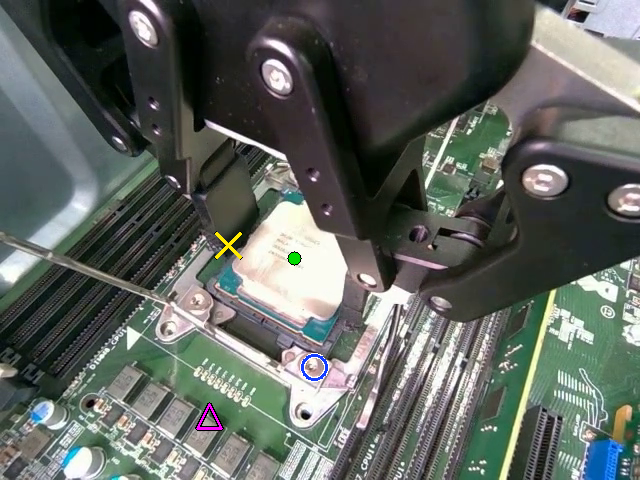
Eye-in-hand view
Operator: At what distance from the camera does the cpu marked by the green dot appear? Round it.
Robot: Roughly 15 cm.
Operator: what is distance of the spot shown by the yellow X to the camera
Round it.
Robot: Roughly 14 cm.
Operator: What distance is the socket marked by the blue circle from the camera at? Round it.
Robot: Roughly 13 cm.
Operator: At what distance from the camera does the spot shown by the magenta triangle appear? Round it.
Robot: Roughly 12 cm.
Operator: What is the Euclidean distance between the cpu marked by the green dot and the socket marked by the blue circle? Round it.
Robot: Roughly 4 cm.
